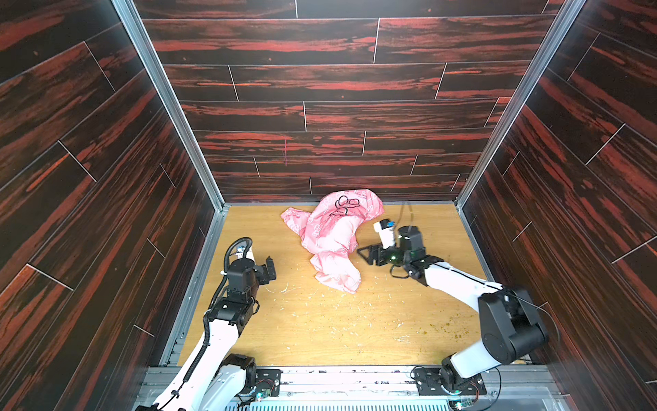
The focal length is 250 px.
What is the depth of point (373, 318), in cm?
88.0
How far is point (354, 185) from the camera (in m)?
1.166
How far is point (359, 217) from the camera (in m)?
1.028
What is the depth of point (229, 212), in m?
1.214
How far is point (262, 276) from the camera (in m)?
0.739
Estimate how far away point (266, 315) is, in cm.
89.0
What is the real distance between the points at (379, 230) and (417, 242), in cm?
14.2
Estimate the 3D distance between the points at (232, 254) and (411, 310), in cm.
64.8
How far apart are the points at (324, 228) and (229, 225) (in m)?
0.463
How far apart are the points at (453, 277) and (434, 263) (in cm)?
6.7
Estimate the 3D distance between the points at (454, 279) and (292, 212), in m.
0.770
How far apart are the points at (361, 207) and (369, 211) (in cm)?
3.9
